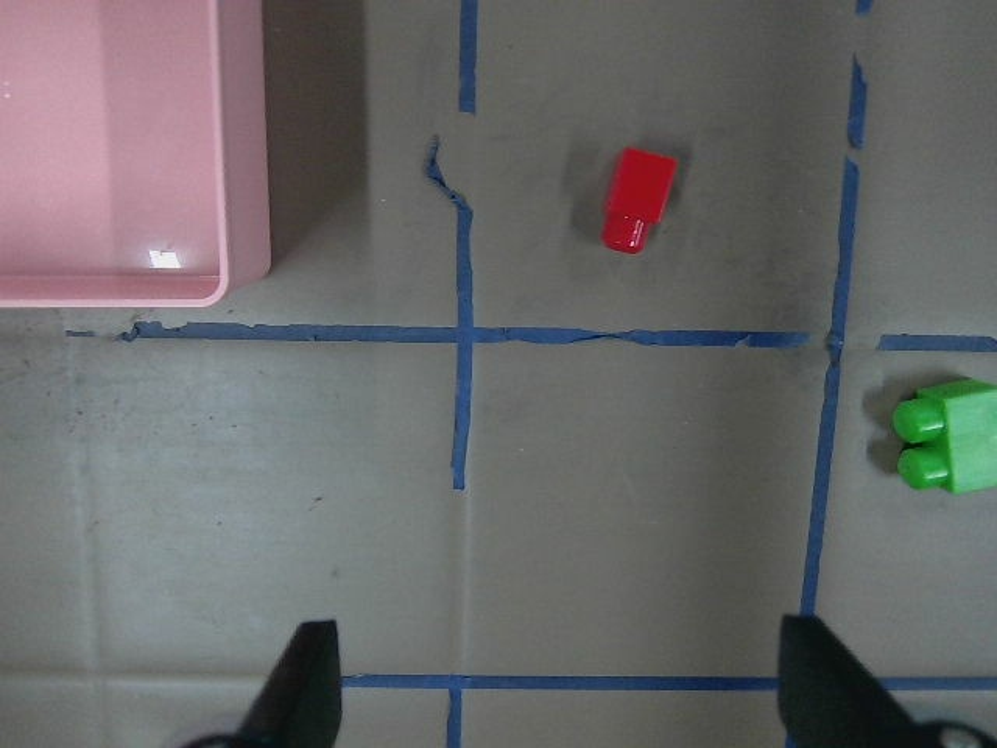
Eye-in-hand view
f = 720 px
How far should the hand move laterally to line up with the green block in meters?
My estimate is 0.262 meters to the right.

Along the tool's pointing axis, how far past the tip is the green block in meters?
I'd say 0.284 meters.

